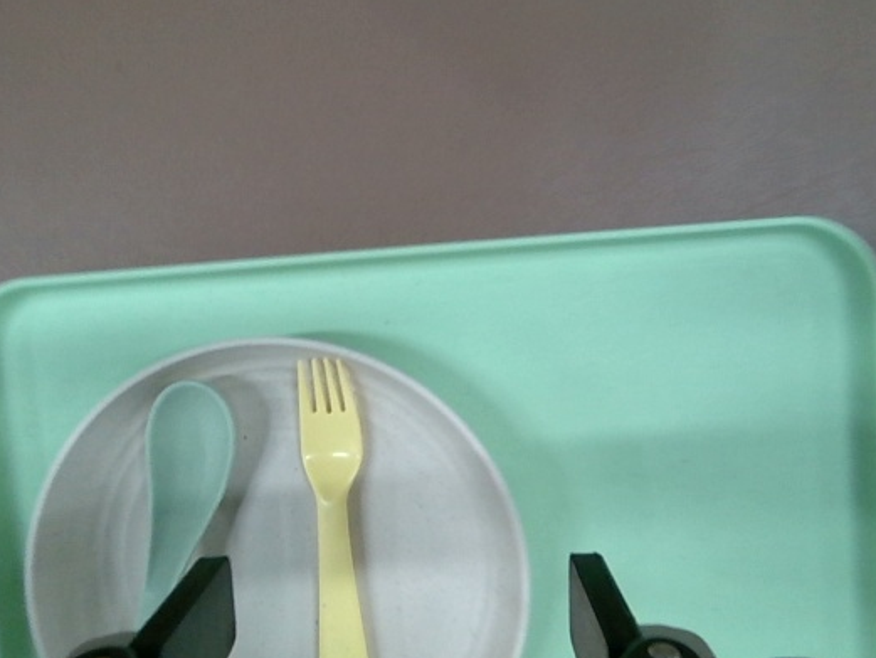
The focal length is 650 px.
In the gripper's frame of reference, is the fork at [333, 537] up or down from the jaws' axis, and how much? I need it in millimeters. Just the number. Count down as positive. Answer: 36
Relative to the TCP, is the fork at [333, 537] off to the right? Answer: No.
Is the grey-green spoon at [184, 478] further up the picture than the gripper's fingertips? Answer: Yes.
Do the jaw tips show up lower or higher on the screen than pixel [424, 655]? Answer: Higher.
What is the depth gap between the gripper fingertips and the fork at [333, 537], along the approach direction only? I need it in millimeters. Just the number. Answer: 104
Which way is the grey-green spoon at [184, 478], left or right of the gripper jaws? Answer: left
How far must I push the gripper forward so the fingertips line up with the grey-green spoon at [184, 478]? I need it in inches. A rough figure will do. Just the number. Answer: 4
